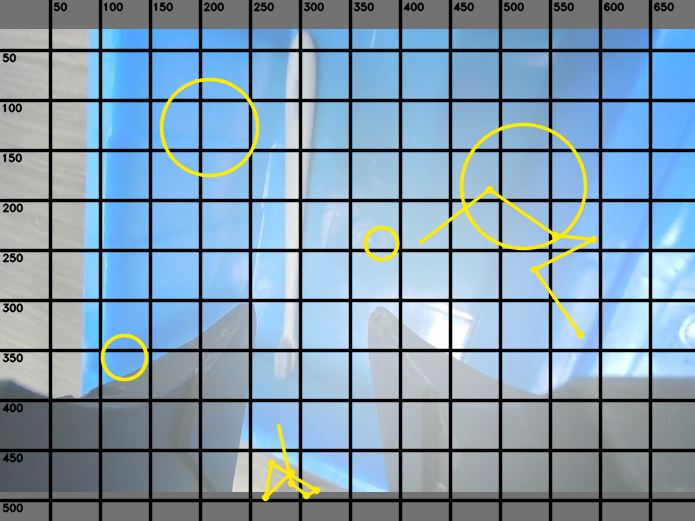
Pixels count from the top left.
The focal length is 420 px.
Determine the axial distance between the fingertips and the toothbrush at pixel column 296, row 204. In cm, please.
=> 8.5 centimeters.
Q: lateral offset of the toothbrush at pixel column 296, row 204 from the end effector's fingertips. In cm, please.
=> 0.8 centimeters left.
